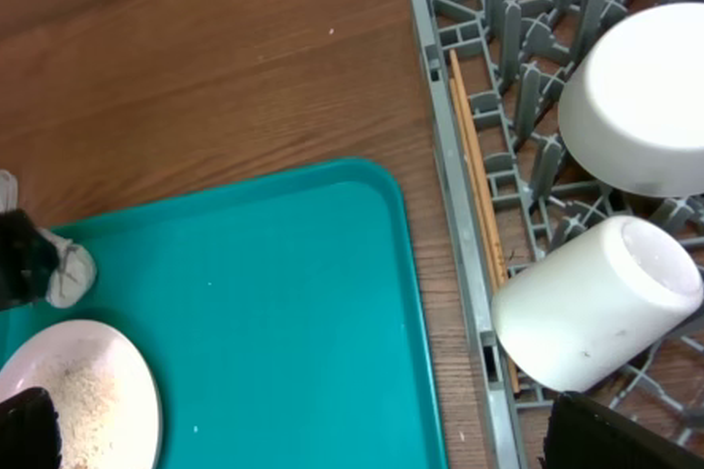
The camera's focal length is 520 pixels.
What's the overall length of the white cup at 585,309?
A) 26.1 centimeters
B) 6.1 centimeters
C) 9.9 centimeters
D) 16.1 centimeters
C)
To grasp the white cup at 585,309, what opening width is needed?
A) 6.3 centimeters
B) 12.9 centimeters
A)
